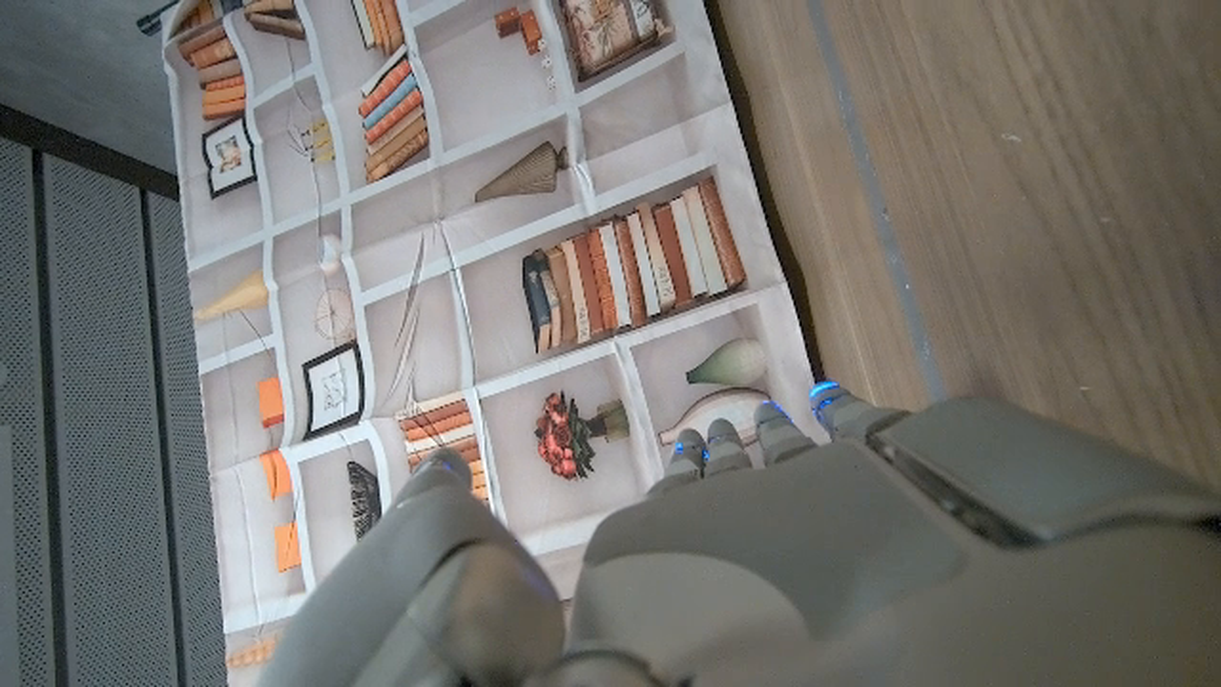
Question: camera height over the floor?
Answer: around 0.121 m

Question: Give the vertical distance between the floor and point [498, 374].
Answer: around 0.364 m

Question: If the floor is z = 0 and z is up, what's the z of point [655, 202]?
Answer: around 0.128 m

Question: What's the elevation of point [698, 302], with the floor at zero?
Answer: around 0.108 m

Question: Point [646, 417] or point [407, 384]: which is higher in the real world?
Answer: point [407, 384]

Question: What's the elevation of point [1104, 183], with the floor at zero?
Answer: around 0.000 m

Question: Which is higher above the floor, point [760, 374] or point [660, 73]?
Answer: point [660, 73]

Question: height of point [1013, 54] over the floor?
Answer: around 0.000 m

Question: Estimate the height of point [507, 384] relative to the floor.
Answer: around 0.351 m

